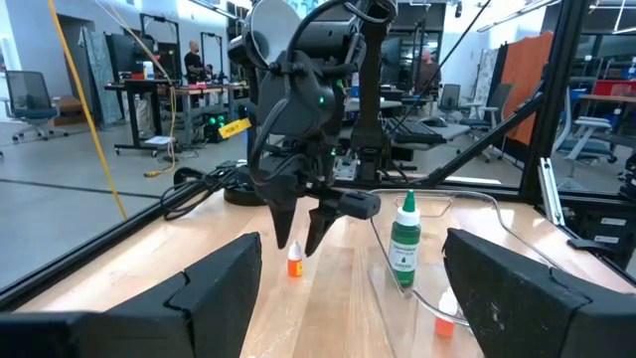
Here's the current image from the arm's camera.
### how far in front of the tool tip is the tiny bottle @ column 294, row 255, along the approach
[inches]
Still 10.7in.

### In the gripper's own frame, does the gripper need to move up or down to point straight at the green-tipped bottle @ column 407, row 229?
It's down.

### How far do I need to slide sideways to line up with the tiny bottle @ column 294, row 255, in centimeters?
For the tiny bottle @ column 294, row 255: 4.6cm left.

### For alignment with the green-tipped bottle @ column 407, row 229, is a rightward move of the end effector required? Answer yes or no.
yes

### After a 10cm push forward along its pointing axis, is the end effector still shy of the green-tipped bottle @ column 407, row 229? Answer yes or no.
yes

